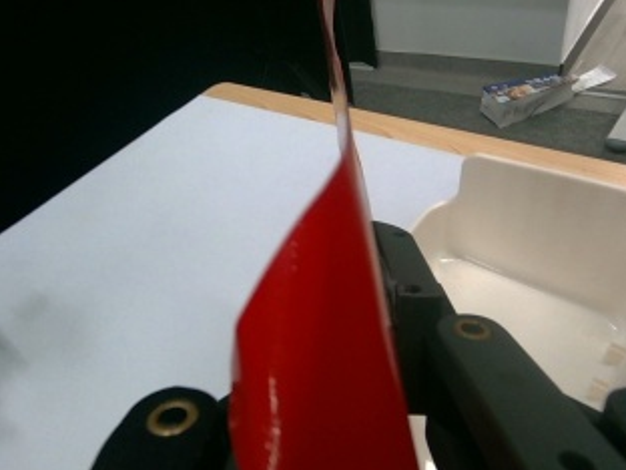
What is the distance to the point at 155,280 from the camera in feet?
1.298

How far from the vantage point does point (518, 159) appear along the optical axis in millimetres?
410

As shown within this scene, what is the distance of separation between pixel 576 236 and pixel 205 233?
0.309m

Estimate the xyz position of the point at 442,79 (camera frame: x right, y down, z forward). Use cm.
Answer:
(50.8, -61.0, 169.1)

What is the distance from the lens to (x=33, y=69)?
78.7 cm

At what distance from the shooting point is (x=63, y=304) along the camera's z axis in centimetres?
40.3

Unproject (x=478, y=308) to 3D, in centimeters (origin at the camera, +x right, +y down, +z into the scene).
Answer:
(11.3, 5.0, 29.5)

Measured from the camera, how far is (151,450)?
5.5 cm

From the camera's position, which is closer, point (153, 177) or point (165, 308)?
point (165, 308)

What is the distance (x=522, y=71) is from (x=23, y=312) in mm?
1646

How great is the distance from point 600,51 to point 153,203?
5.694 feet

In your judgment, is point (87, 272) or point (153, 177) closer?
point (87, 272)

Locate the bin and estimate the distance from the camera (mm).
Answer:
(594, 221), 236 mm

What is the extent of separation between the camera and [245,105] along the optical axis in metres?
0.603

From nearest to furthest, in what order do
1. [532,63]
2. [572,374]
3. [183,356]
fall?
1. [572,374]
2. [183,356]
3. [532,63]

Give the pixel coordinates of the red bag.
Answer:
(324, 326)

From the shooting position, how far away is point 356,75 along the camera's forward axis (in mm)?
1869

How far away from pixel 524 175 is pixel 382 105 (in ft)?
4.891

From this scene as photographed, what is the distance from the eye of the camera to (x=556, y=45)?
140.8cm
